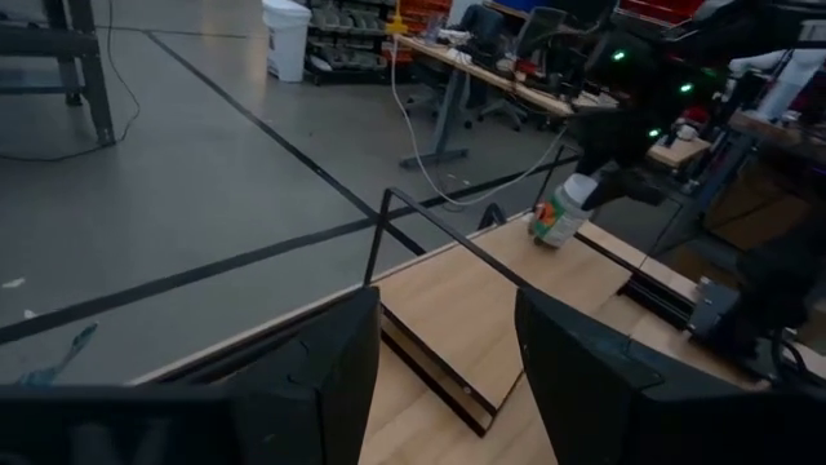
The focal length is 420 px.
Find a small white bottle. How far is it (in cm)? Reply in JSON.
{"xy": [560, 217], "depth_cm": 62.3}
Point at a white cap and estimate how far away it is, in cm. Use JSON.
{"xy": [577, 186], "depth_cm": 59.5}
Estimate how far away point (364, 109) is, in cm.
401.8
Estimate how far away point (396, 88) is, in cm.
470.5
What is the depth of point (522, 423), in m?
0.443
